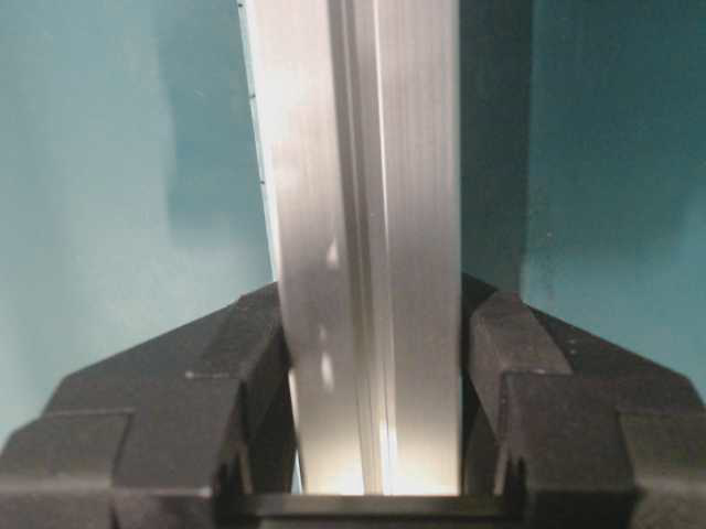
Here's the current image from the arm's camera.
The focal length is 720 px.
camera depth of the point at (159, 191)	165 mm.
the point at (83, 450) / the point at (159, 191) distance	96 mm.
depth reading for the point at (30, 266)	173 mm.
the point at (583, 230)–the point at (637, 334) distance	32 mm.
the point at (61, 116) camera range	159 mm.
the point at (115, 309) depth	177 mm.
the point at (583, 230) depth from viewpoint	165 mm.
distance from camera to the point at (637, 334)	176 mm.
